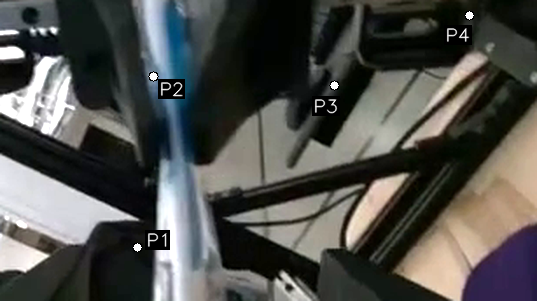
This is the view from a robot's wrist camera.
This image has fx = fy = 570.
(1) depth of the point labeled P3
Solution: The estimated depth of the point labeled P3 from the camera is 38.5 inches.
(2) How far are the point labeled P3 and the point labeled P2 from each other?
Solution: The distance of the point labeled P3 from the point labeled P2 is about 34.4 inches.
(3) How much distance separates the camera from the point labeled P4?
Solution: The distance from the camera to the point labeled P4 is 7.8 inches.
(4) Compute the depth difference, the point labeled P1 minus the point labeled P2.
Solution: The depth of the point labeled P1 exceeds that of the point labeled P2 by 77.4 inches.
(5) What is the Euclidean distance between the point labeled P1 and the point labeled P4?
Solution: The point labeled P4 lies at a distance from the point labeled P1 of about 79.2 inches.
